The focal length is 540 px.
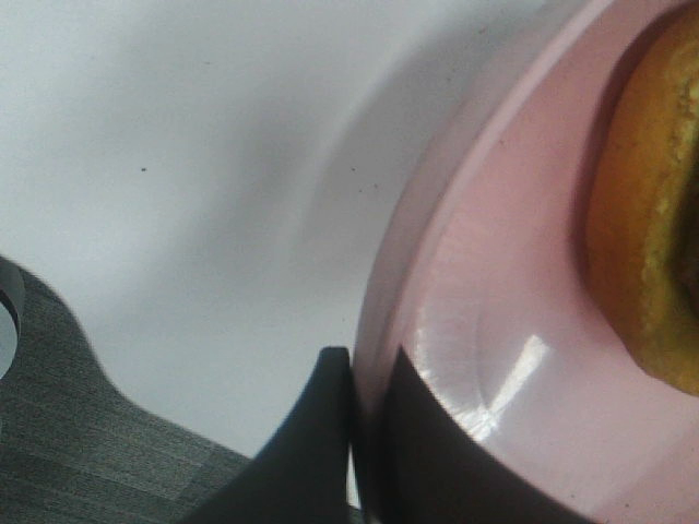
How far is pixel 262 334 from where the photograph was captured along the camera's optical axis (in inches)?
7.98

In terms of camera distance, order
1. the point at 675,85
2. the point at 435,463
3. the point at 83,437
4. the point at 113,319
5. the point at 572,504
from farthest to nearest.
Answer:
the point at 83,437, the point at 113,319, the point at 572,504, the point at 675,85, the point at 435,463

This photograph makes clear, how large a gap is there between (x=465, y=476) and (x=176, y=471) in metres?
1.086

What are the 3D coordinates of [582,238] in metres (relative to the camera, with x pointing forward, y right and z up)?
(0.133, 0.056, 0.001)

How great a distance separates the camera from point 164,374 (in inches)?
7.50

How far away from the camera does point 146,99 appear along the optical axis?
0.162m

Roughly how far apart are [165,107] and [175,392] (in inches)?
3.88

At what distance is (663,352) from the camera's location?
0.131m

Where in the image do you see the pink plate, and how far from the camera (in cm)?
[490, 326], 13.1 cm

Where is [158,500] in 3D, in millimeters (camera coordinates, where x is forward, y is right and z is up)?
(1035, -358, -487)

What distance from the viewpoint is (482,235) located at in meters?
0.120

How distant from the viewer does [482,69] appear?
0.210m

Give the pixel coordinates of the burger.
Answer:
[643,218]

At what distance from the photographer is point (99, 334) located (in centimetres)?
17.7

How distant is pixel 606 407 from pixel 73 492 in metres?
1.058

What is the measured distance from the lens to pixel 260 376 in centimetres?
20.8

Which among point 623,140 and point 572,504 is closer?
point 623,140

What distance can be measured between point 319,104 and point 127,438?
942 mm

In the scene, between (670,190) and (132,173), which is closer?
(670,190)
